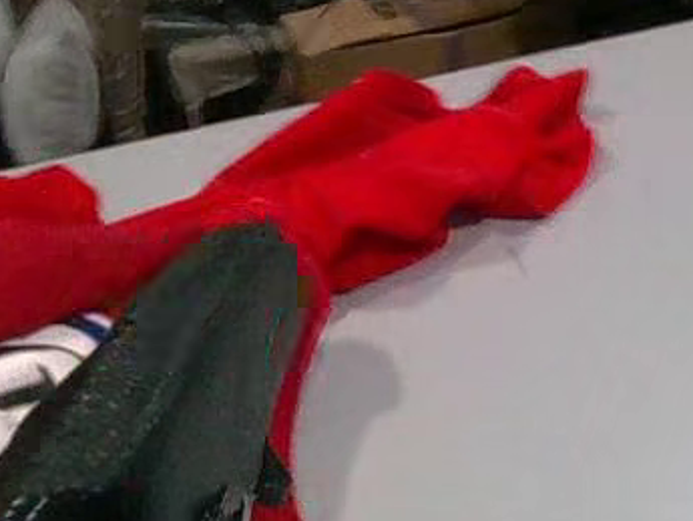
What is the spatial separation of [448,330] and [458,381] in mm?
32

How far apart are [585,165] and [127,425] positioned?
15.45 inches

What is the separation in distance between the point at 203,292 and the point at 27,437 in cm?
2.1

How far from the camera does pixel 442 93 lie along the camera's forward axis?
1.825 feet

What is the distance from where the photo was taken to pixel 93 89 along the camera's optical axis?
115.5 cm

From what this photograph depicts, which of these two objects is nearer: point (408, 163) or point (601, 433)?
point (601, 433)

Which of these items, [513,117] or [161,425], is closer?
[161,425]

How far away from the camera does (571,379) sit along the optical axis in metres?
0.292

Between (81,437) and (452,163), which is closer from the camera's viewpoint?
(81,437)

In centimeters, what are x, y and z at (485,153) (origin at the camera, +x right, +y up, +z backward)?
(7.0, 5.3, -40.3)

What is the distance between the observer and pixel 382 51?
3.965 ft

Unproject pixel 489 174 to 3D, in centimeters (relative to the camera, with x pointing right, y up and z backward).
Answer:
(6.9, 4.2, -39.0)

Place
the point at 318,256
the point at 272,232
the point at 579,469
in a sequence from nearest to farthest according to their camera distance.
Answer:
the point at 272,232
the point at 579,469
the point at 318,256

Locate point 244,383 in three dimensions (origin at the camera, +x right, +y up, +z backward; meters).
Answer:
(-0.010, -0.012, -0.086)

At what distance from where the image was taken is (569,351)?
1.003 ft

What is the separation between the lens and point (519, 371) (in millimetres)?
302

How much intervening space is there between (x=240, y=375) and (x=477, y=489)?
0.191 metres

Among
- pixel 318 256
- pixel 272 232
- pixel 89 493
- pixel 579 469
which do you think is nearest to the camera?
pixel 89 493

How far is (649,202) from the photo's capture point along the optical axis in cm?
39.0

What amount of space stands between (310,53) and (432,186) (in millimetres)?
868

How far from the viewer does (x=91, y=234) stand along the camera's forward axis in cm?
26.4

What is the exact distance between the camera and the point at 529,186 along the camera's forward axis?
404 mm
